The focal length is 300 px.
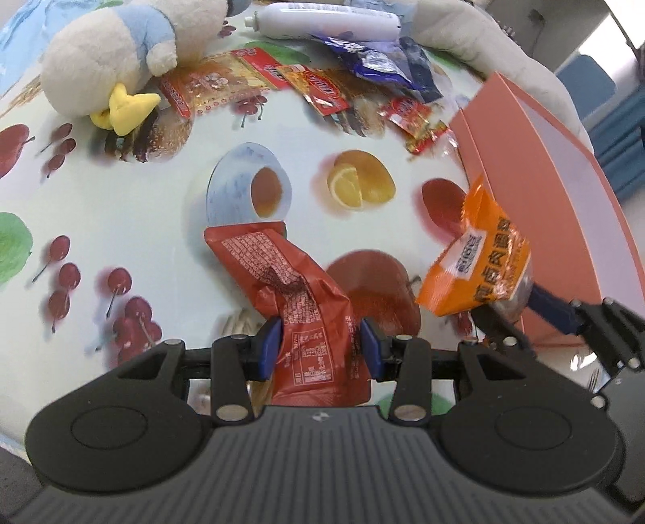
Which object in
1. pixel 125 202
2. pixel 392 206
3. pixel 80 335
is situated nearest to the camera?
pixel 80 335

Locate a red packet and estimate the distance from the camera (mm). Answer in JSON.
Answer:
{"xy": [288, 288], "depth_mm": 157}

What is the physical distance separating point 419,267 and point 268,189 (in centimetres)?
14.7

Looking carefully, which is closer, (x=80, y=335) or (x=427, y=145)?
(x=80, y=335)

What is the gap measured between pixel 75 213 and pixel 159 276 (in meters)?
0.094

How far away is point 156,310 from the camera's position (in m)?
0.169

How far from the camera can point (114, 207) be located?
0.617 ft

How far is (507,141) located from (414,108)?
0.435 ft

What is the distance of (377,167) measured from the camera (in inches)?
11.81

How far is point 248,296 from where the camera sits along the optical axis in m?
0.162

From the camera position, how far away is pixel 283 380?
127 mm

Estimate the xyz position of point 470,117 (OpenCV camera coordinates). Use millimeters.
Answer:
(209, -193, 361)

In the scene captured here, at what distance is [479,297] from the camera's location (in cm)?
15.8

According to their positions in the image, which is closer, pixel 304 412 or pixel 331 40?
pixel 304 412

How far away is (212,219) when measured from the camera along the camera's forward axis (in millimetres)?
214

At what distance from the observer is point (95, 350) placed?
139 millimetres

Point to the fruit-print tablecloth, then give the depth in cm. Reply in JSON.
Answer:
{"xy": [161, 226], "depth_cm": 19.7}

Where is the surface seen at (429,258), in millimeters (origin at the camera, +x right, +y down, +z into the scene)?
(99, 4, 271)

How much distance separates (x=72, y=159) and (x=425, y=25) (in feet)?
2.222
